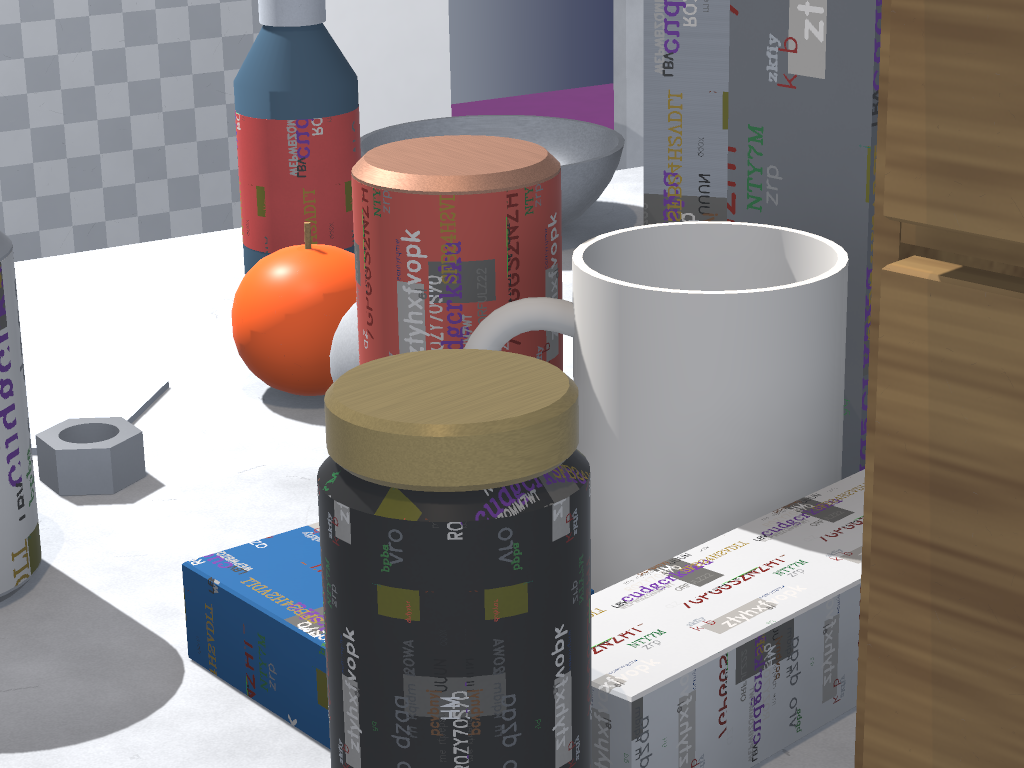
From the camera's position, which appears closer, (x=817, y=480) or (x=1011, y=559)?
(x=1011, y=559)

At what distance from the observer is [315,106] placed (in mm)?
968

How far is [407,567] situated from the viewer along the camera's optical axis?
0.460 metres

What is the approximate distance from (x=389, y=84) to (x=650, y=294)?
1.963 m

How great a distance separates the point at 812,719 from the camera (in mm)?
576

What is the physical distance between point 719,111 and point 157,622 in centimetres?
45.9

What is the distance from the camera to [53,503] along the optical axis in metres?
0.744

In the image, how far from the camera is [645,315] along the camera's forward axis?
24.41 inches

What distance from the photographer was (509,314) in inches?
25.70

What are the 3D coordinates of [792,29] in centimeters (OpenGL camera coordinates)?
(8.7, 11.1, -68.2)

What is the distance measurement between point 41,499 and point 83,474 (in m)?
0.017

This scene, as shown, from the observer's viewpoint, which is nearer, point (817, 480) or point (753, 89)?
point (817, 480)

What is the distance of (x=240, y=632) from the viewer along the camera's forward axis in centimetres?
59.8

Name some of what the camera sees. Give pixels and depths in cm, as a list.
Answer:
- nut (90,456): 74.6 cm
- jar (456,564): 45.8 cm

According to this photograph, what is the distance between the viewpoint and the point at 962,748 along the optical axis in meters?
0.494

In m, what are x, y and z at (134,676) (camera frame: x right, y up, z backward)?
(-0.106, -0.082, -0.617)

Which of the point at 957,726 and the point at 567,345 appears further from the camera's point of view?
the point at 567,345

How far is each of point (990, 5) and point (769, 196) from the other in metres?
0.264
